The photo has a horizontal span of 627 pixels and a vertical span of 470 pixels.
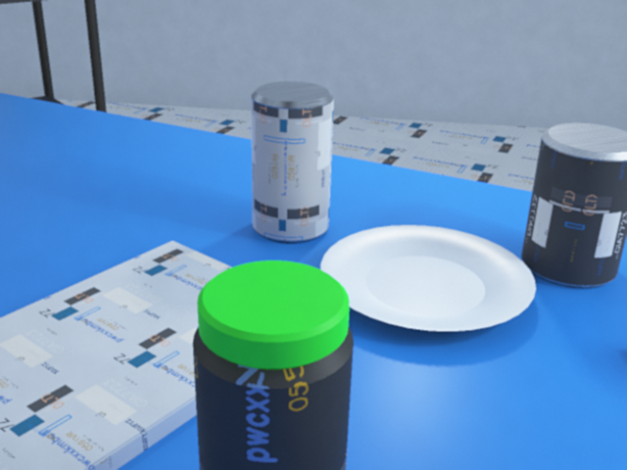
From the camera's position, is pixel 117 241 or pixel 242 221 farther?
pixel 242 221

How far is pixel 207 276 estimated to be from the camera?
0.547 meters

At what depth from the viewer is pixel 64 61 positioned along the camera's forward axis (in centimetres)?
320.8

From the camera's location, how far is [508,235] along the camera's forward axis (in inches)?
25.59

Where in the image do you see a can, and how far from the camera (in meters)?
(291, 161), 0.587 meters

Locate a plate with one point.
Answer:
(430,277)

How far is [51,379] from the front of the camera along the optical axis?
43.5 centimetres

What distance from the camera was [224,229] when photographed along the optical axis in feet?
2.117

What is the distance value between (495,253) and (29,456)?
370 millimetres

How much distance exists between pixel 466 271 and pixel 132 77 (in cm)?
286.1

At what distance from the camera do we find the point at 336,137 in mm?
2932

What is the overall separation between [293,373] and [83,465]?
0.167m

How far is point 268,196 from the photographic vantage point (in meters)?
0.606

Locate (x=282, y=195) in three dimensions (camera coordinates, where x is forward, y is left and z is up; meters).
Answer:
(0.601, 0.025, 0.032)

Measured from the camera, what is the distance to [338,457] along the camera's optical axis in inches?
11.70

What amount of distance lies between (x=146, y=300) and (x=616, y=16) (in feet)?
9.315

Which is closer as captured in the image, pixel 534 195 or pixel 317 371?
pixel 317 371

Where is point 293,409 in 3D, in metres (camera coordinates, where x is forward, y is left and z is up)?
(0.269, 0.007, -0.063)

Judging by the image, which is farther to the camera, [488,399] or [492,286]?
[492,286]
